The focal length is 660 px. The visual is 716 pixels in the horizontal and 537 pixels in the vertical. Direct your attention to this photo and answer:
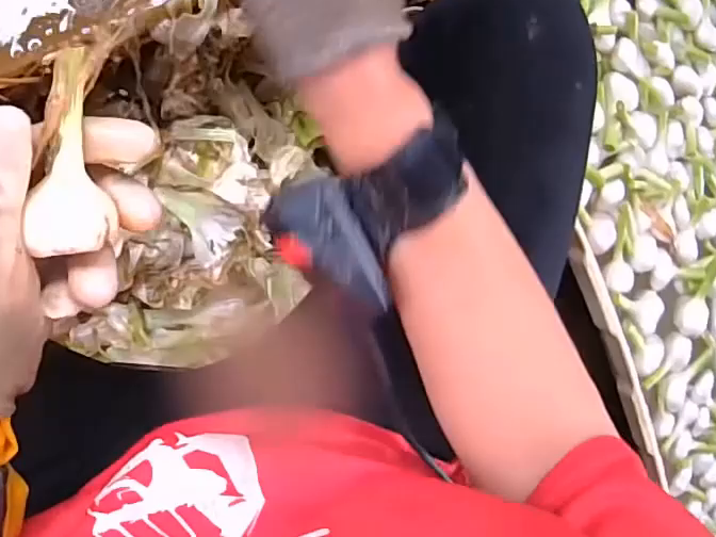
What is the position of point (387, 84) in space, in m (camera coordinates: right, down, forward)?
(0.016, -0.080, 0.287)

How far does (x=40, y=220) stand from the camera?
9.87 inches

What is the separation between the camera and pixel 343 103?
0.277 metres

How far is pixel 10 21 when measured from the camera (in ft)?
1.646

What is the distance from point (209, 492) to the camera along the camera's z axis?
28.9 centimetres

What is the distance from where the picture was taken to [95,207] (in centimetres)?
25.8

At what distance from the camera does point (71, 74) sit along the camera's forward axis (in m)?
0.247

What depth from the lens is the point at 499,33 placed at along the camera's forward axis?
0.383 metres

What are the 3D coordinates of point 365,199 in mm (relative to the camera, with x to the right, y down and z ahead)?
(4, -31, 296)

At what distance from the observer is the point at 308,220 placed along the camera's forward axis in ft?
0.912

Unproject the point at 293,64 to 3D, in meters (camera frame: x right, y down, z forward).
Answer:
(-0.025, -0.086, 0.272)

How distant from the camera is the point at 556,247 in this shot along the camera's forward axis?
454 millimetres
